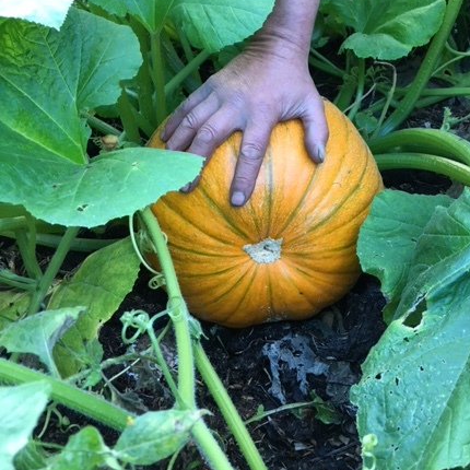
(1) Not the pixel distance, the real one: how far is the plant stalk near (x=448, y=13) from the green vine stem near (x=189, y=376)?
Options: 133.6 centimeters | 62.7 centimeters | 42.9 centimeters | 91.5 centimeters
Solution: 62.7 centimeters
(2) From the camera, how far is the large green leaf near (x=94, y=298)?
Options: 116.2 centimeters | 67.8 centimeters
Solution: 116.2 centimeters
(3) In terms of depth, which comes first from the camera: the plant stalk near (x=448, y=13) or the green vine stem near (x=189, y=376)?
Options: the green vine stem | the plant stalk
Solution: the green vine stem
